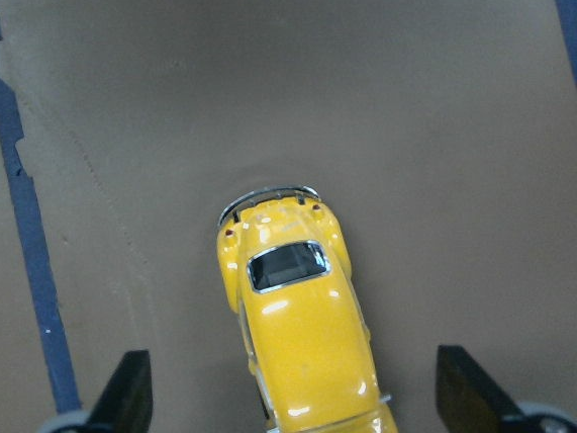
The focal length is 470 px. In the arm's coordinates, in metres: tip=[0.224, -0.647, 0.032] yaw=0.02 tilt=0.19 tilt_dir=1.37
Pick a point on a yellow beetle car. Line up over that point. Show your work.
Yellow beetle car: pixel (298, 323)
Spot straight below the gripper: (290, 359)
Offset right in the picture ≈ 0.002 m
Offset up in the picture ≈ 0.014 m
Picture right, in the arm's axes = (cos(yaw), sin(yaw)) = (cos(0.02), sin(0.02)) = (1.000, 0.020)
Picture up, in the arm's axes = (-sin(yaw), cos(yaw)) = (-0.020, 1.000)
Move = offset right × picture right + offset up × picture up = 0.002 × (1.000, 0.020) + 0.014 × (-0.020, 1.000) = (0.002, 0.014) m
Target = tip + move = (0.224, -0.647) + (0.002, 0.014) = (0.226, -0.633) m
Length of the move = √(0.002² + 0.014²) = 0.014 m
Lined up to begin with (within 0.02 m)? 0.014 < 0.02, so yes
